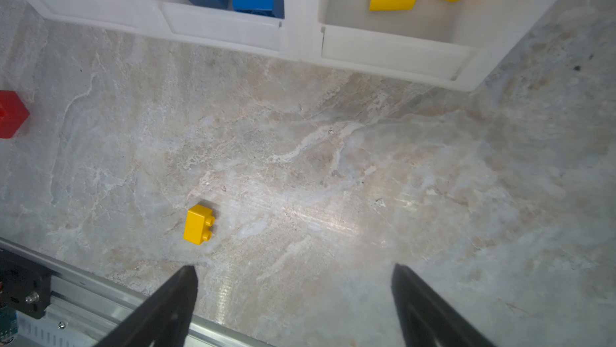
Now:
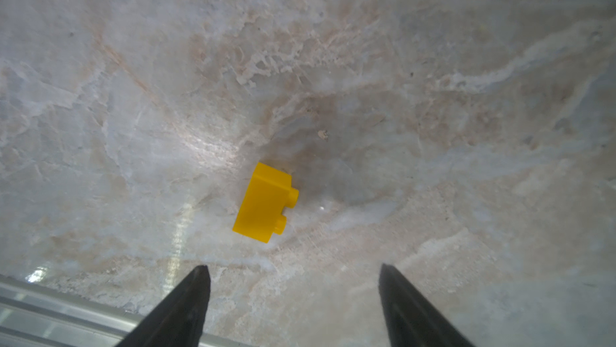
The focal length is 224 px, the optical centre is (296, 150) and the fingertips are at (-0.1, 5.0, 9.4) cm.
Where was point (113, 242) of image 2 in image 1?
[137, 251]
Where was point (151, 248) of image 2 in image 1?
[154, 254]
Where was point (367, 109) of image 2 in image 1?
[240, 175]
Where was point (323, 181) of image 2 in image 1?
[228, 212]
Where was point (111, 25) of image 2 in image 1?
[136, 151]
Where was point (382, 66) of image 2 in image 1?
[240, 155]
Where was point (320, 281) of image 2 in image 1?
[239, 272]
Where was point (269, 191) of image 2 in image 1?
[196, 218]
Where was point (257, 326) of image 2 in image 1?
[211, 305]
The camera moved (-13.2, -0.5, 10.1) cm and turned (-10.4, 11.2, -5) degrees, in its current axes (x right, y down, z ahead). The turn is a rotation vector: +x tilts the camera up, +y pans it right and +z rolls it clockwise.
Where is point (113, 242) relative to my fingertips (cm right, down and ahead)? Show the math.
Match in image 1: (137, 251)
Lens distortion: small
With the camera's turn undone = (137, 251) rotated by (10.4, -11.2, 5) degrees = (65, 201)
Parallax in x = 65 − 113 = -48 px
Pixels from centre = 65 − 296 = -231 px
Depth = (focal length × move right − pixels from centre × move ahead) ÷ parallax = (224 × (-13.2) − (-231) × 10.1) ÷ (-48) = (-2956.8 − (-2333.1)) ÷ (-48) = -623.7 ÷ (-48) = 13.0 cm
Right of the camera ≈ -10.6 cm
Down from the camera ≈ 5.0 cm
From the fingertips = (right, down, depth) − fingertips = (-10.6, 5.0, 13.0) − (-0.1, 5.0, 9.4) = (-10.5, 0.0, 3.6) cm
Between the fingers? no
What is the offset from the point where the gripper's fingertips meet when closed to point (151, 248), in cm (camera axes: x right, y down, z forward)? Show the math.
Match in image 1: (154, 254)
Lens distortion: small
With the camera's turn undone = (154, 254) rotated by (10.4, -11.2, 5) degrees = (88, 205)
Parallax in x = 88 − 151 = -63 px
Pixels from centre = 88 − 296 = -208 px
Depth = (focal length × move right − pixels from centre × move ahead) ÷ parallax = (224 × (-13.2) − (-208) × 10.1) ÷ (-63) = (-2956.8 − (-2100.8)) ÷ (-63) = -856 ÷ (-63) = 13.6 cm
Right of the camera ≈ -8.8 cm
Down from the camera ≈ 5.6 cm
From the fingertips = (right, down, depth) − fingertips = (-8.8, 5.6, 13.6) − (-0.1, 5.0, 9.4) = (-8.7, 0.6, 4.2) cm
Between the fingers? no
